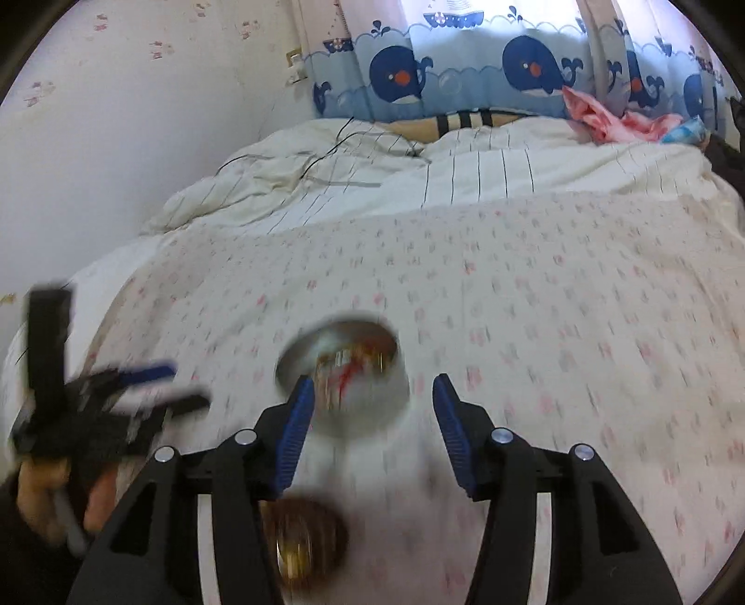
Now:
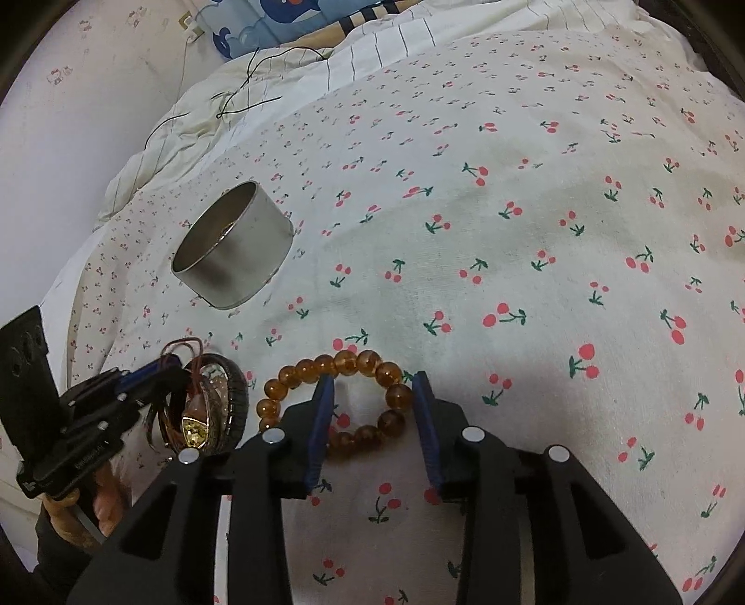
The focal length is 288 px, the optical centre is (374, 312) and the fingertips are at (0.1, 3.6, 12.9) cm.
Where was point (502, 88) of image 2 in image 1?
[608, 288]
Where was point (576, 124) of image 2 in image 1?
[664, 354]
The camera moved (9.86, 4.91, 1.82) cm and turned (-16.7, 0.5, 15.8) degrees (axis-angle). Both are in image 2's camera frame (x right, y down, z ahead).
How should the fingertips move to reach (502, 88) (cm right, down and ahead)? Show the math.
Same point in image 1: (608, 288)
Lens distortion: too large to triangulate
Depth by eye ≈ 17.6 cm
Right of the camera ≈ 11.3 cm
Down from the camera ≈ -19.7 cm
Offset = (right, down, depth) - fingertips = (11.3, -19.7, 17.6) - (0.1, 3.6, 12.9) = (11.2, -23.3, 4.7) cm
Is that point where the fingertips would close? no
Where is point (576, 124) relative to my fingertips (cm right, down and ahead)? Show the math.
Same point in image 1: (664, 354)
Lens distortion: too large to triangulate
Depth by eye ≈ 12.1 cm
Right of the camera ≈ 13.2 cm
Down from the camera ≈ -12.3 cm
Offset = (right, down, depth) - fingertips = (13.2, -12.3, 12.1) - (0.1, 3.6, 12.9) = (13.1, -15.9, -0.8) cm
Is that point where the fingertips would close? no
